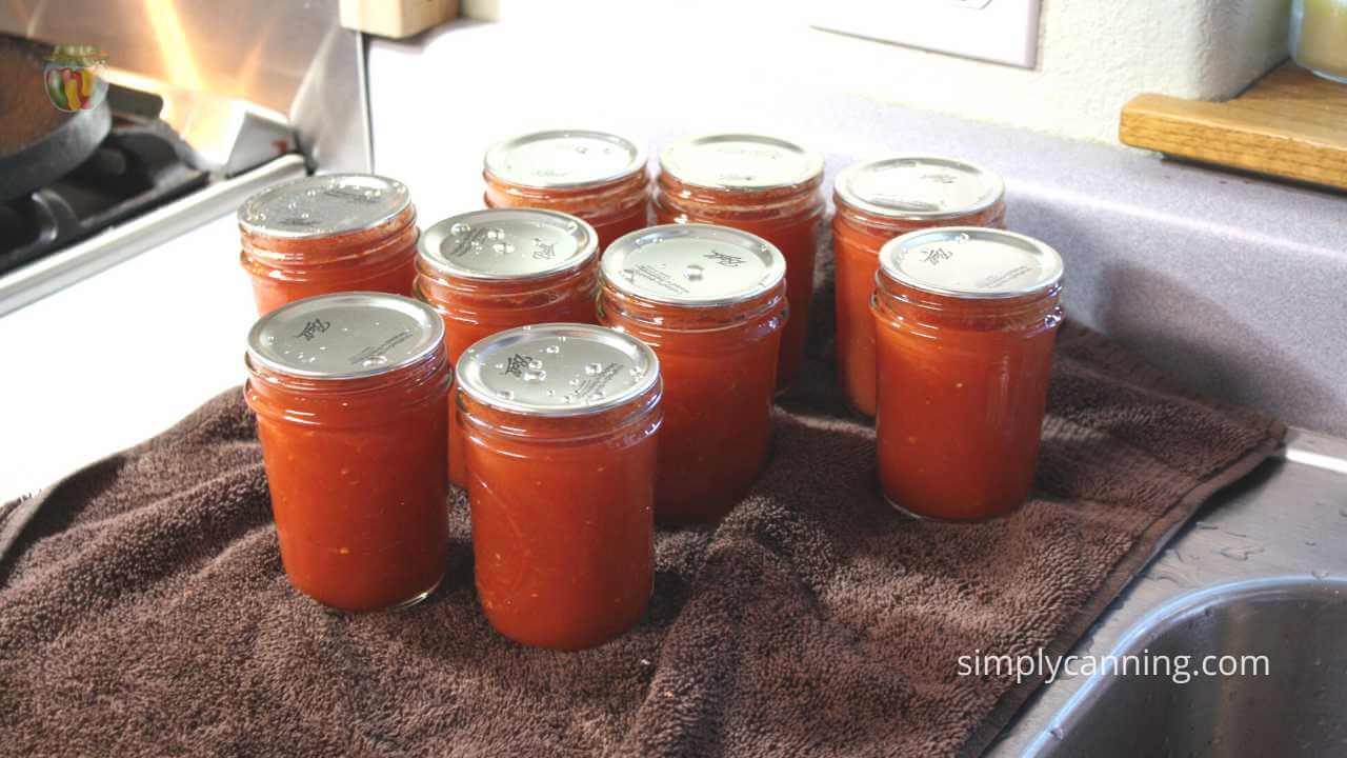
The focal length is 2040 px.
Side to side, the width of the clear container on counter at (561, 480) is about 6.5cm.
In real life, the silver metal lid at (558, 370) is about 7.1cm long.
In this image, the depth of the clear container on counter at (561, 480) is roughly 71.1cm.
